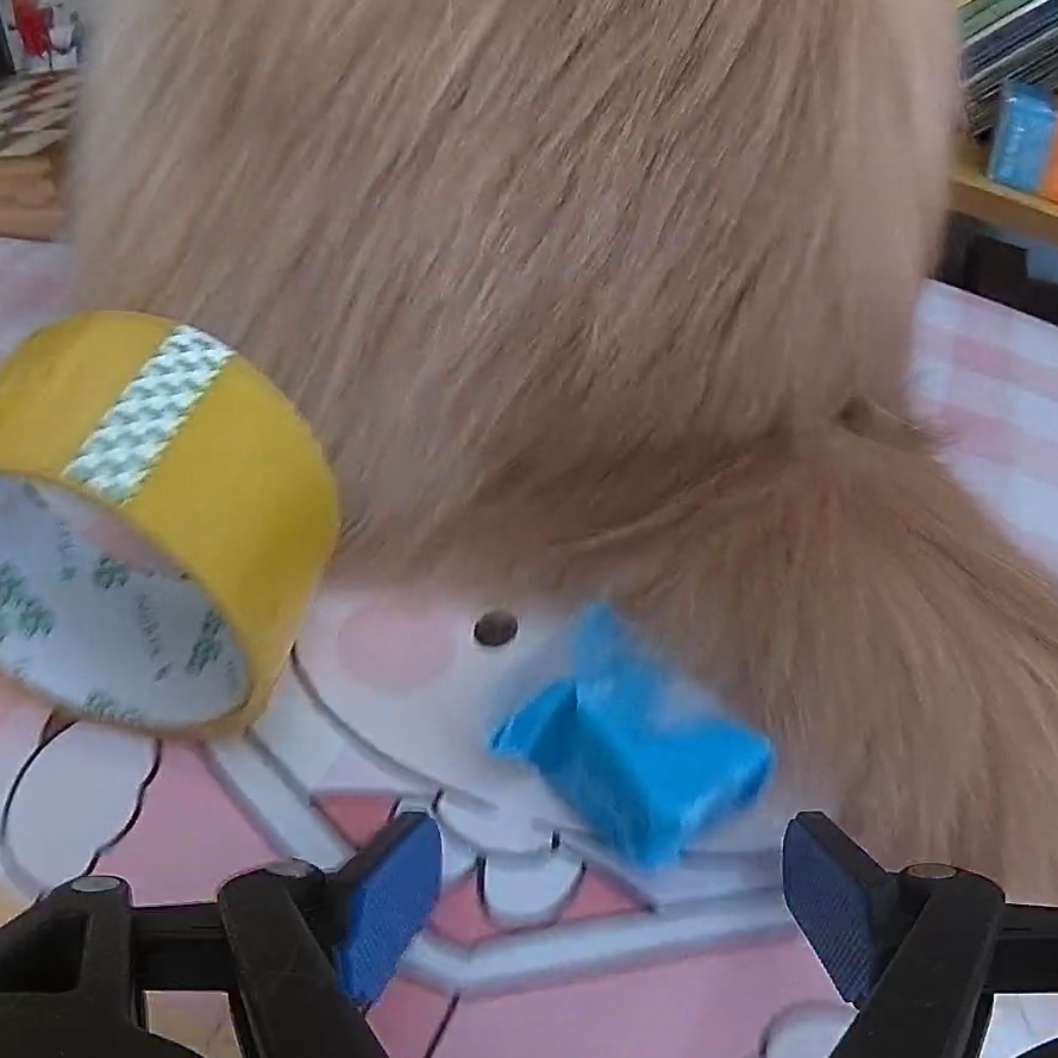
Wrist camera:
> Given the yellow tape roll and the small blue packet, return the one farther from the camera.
small blue packet
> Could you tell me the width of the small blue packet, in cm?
4.0
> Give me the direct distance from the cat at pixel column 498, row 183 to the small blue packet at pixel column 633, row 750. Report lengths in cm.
10.4
